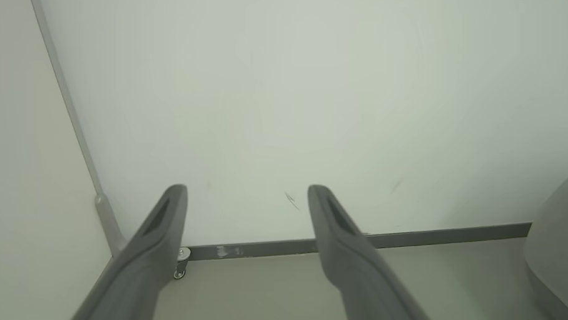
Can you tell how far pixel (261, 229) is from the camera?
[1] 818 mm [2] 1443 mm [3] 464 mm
[1]
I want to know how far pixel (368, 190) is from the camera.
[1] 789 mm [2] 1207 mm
[1]
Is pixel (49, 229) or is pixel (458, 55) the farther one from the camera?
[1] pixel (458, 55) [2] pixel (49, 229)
[1]
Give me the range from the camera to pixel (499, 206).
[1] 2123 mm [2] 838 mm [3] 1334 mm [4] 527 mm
[2]
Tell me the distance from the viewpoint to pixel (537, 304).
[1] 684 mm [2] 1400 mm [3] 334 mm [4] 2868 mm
[1]
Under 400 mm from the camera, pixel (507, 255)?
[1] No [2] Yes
[1]
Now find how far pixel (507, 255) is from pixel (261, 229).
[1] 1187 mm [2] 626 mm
[2]
